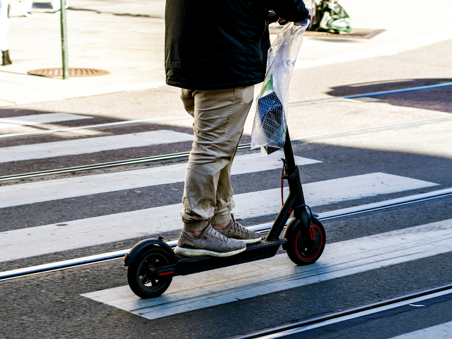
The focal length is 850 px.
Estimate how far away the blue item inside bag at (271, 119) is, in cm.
417.6
